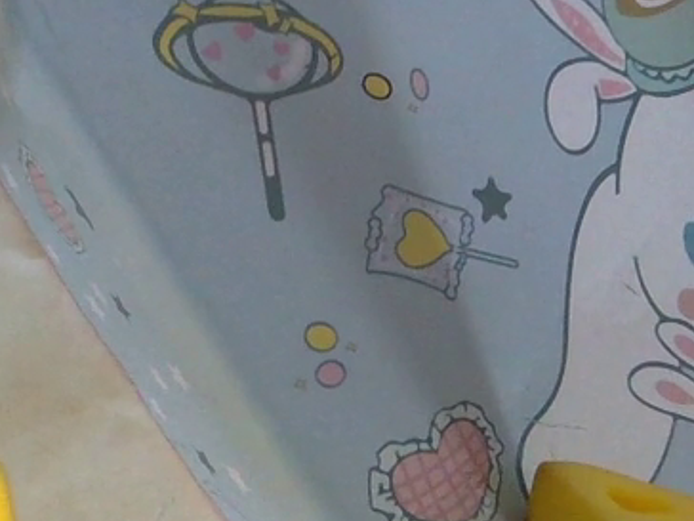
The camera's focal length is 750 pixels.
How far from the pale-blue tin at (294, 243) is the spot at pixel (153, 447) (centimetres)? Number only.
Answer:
8.2
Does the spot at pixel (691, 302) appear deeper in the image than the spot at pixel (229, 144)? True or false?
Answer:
true
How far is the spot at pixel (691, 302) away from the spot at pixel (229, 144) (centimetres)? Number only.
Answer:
7.6
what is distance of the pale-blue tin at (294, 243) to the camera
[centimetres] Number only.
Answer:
8.4
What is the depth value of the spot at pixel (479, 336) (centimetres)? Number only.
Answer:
9.7
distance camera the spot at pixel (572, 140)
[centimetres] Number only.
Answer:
10.7
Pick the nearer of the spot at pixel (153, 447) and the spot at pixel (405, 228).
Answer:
spot at pixel (405, 228)
